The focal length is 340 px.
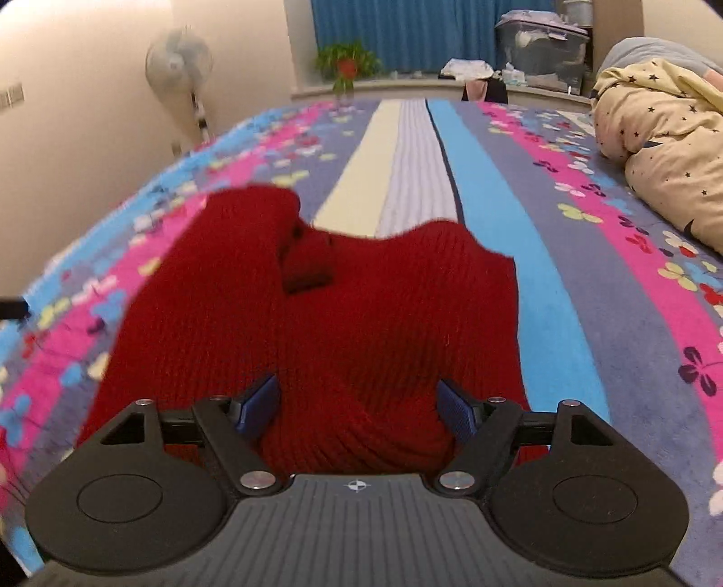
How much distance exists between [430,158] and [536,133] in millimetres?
515

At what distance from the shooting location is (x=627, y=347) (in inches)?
9.45

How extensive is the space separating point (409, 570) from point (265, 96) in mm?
2267

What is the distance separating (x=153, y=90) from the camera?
1.487 m

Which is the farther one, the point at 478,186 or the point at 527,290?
the point at 478,186

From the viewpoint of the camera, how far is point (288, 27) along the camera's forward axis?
149.9 cm

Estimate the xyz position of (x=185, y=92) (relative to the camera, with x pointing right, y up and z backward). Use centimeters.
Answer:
(-105.4, 128.3, -158.0)

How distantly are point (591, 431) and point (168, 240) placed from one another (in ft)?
1.869

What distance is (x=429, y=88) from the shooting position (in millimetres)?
1668

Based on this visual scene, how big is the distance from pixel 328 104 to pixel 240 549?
1.589 m

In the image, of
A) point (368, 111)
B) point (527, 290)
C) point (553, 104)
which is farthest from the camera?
point (553, 104)

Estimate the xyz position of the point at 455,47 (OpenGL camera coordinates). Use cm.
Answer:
(71.0, 185.0, -187.2)

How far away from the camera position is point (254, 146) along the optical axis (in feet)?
2.878

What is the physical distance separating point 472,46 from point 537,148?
1860 mm

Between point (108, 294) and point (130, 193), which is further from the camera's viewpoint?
point (130, 193)

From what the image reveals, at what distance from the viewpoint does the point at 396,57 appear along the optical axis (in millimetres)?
2037

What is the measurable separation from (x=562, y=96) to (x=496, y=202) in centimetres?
177.9

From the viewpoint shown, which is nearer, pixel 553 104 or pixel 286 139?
pixel 286 139

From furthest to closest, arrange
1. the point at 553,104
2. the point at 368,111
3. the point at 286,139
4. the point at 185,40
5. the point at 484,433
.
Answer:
the point at 553,104 → the point at 185,40 → the point at 368,111 → the point at 286,139 → the point at 484,433

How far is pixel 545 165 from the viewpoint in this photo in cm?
63.0

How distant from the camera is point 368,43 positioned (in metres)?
1.989

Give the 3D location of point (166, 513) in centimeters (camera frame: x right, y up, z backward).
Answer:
(-3.3, -3.6, -4.2)

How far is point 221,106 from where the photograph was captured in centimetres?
179.1
